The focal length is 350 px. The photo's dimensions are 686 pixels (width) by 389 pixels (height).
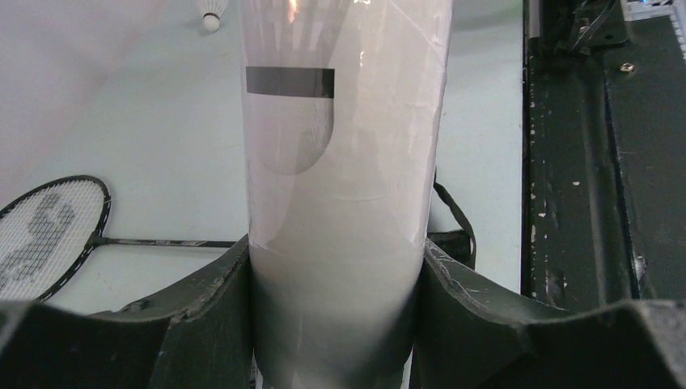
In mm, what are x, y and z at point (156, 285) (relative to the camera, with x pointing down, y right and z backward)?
(90, -189, -345)

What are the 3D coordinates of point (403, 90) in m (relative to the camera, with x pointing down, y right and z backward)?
(-0.024, 0.013, -0.078)

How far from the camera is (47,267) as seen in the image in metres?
0.40

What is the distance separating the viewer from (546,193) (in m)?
0.27

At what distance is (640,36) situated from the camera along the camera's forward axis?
0.32 metres

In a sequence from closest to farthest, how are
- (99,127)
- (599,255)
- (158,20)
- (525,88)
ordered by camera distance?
(599,255)
(525,88)
(99,127)
(158,20)

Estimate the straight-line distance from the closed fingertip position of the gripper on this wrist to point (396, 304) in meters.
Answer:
0.06

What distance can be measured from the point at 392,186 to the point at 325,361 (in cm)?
5.3

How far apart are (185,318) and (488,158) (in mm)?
296

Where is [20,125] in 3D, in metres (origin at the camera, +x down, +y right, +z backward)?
(-0.112, -0.520, -0.552)

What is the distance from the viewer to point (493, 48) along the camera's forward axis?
15.03 inches

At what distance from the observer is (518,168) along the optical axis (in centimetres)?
29.5

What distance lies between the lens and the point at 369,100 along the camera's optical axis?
0.251 feet

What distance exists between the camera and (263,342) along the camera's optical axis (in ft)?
0.35

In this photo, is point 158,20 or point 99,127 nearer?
point 99,127

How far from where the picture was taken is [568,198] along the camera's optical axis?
0.27 meters

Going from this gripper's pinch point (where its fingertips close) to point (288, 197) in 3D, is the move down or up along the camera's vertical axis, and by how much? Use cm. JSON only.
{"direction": "up", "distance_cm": 1.7}

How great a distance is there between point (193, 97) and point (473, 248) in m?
0.45

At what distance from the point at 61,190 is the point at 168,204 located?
21.4cm

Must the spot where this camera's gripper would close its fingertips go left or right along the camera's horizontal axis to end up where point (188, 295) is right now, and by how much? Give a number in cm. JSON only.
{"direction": "left", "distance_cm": 3.4}

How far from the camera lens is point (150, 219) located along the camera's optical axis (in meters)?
0.40

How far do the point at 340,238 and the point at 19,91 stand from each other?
0.72 meters

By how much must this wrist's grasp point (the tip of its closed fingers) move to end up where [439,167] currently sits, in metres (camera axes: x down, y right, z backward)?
(-0.043, 0.089, -0.170)

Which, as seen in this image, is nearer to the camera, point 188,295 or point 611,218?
point 188,295

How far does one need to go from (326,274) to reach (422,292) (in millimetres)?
37

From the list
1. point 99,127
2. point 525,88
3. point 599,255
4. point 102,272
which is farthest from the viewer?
point 99,127

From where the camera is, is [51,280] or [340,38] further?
[51,280]
